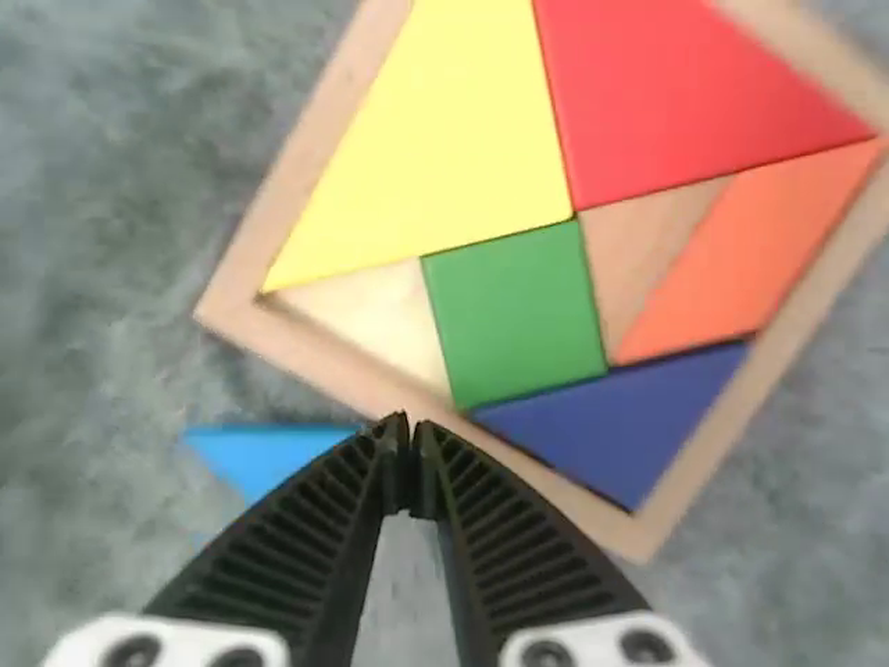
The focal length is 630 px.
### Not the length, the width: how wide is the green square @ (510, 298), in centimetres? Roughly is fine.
4cm.

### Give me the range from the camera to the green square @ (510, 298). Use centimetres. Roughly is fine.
15cm.

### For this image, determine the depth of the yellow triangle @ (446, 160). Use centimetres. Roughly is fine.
14cm.

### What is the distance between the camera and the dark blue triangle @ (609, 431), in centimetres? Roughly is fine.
15cm.

